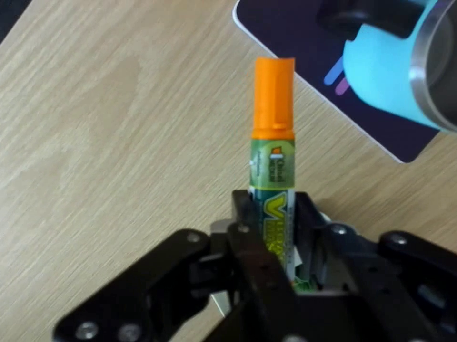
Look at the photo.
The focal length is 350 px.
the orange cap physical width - 0.017 m.
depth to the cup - 0.225 m.
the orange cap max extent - 0.035 m.
